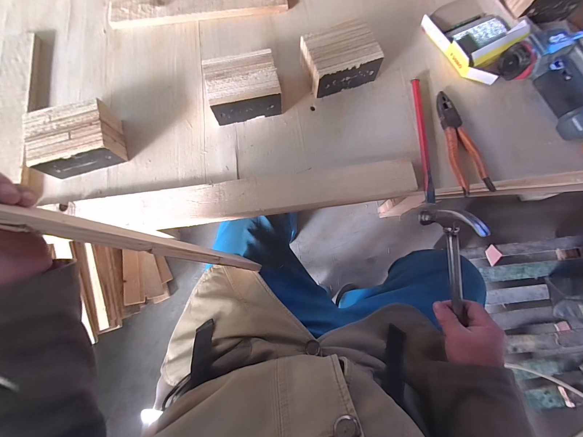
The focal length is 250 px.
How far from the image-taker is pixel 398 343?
41.0 centimetres

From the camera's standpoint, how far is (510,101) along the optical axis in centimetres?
46.9

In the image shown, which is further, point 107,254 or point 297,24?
point 107,254

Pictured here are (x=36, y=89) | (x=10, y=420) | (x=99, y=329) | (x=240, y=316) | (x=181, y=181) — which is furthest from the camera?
(x=99, y=329)

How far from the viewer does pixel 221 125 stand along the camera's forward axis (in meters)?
0.47

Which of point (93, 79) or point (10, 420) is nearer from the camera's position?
point (10, 420)

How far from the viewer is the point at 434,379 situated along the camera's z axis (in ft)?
1.19

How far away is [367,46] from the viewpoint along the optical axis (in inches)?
17.11

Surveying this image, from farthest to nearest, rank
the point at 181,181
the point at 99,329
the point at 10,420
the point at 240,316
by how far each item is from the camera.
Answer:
1. the point at 99,329
2. the point at 181,181
3. the point at 240,316
4. the point at 10,420

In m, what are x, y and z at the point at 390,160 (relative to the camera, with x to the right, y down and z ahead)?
(0.171, -0.099, 0.438)

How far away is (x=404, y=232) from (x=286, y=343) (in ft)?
3.16

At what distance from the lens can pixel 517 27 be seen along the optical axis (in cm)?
46.1

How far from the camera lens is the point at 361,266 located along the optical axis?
1.03 metres

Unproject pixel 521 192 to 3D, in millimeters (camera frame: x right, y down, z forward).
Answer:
(884, -101, 980)

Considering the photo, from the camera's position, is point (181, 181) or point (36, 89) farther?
point (36, 89)

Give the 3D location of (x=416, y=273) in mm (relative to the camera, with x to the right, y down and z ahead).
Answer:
(278, 122, 568)

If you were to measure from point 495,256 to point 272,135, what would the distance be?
0.91 m

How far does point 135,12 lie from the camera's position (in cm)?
51.9

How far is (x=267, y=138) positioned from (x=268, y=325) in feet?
1.04

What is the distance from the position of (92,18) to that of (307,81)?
0.47 metres

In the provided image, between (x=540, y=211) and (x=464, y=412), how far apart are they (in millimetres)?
1055

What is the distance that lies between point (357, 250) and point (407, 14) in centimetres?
77.2

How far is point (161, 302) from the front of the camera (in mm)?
1011
